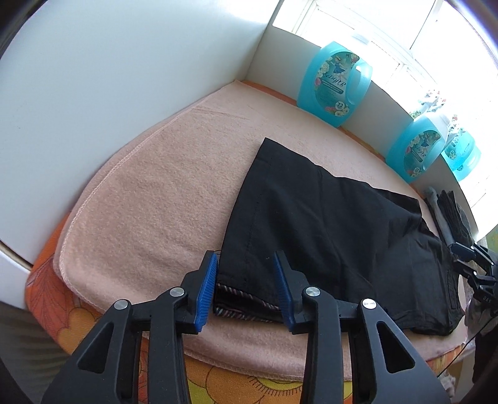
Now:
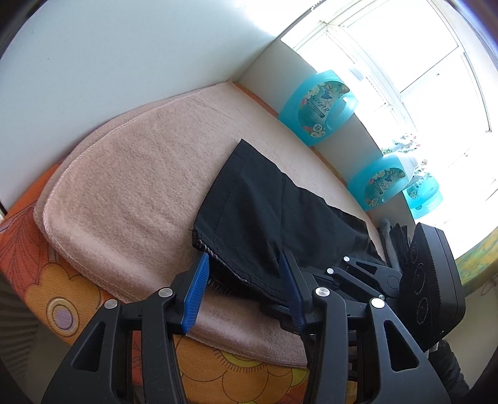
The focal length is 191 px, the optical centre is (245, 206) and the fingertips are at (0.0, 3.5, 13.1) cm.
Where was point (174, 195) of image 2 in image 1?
[189, 219]
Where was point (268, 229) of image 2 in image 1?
[310, 233]
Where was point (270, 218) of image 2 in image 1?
[310, 220]
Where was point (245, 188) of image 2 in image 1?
[274, 193]
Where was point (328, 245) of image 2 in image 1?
[381, 234]
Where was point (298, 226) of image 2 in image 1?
[344, 221]
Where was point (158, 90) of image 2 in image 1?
[157, 111]
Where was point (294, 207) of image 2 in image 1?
[336, 201]
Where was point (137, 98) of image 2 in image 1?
[135, 125]
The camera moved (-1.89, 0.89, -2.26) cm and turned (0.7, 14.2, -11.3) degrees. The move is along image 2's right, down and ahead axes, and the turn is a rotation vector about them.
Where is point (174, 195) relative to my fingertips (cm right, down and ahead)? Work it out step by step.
In image 1: (189, 219)
Lens distortion: small
Corrected for the turn = (189, 219) rotated by (-0.7, -14.2, 11.3) degrees = (131, 205)
Parallax in x = 131 − 174 = -43 px
Pixels from centre = 131 − 245 = -114 px
Depth = (focal length × move right − pixels from centre × move ahead) ÷ parallax = (191 × (-1.89) − (-114) × (-2.26)) ÷ (-43) = (-360.99 − 257.64) ÷ (-43) = -618.63 ÷ (-43) = 14.4 cm
Right of the camera ≈ -5.6 cm
Down from the camera ≈ -0.8 cm
Offset = (right, down, depth) − fingertips = (-5.6, -0.8, 14.4) − (0.0, 3.5, 13.1) = (-5.6, -4.3, 1.3) cm
Between the fingers? no
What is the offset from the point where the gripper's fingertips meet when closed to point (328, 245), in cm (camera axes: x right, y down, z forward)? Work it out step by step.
In image 1: (381, 234)
Lens distortion: too large to triangulate
Depth ≈ 23.7 cm
Right of the camera ≈ 11.4 cm
Down from the camera ≈ 5.3 cm
Offset = (right, down, depth) − fingertips = (11.4, 5.3, 23.7) − (0.0, 3.5, 13.1) = (11.4, 1.8, 10.6) cm
Between the fingers? no
